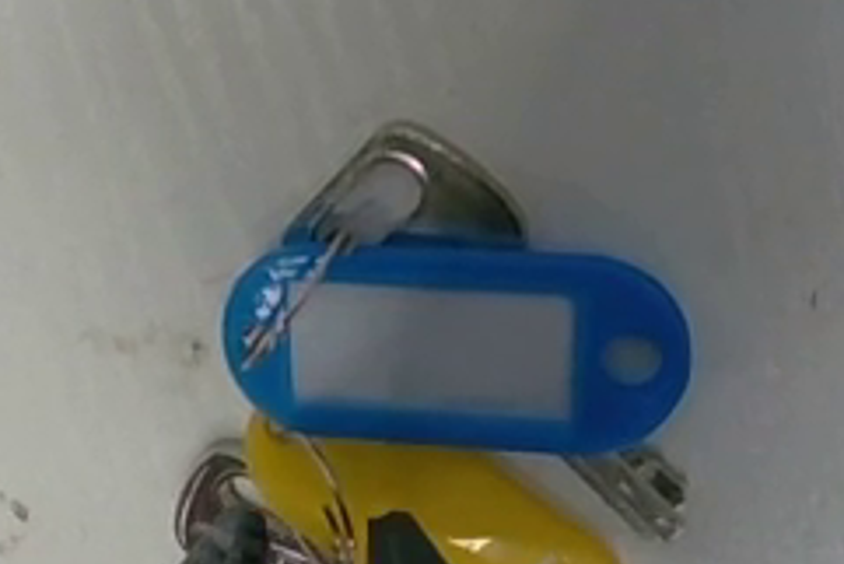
Operator: Give me the longest visible dimension of the glossy blue tag near (478,348). Use cm. Leave out the unit.
Robot: 4.8
Operator: what depth is the glossy blue tag near (478,348) at
Use cm. Leave out the unit.
Robot: 14.0
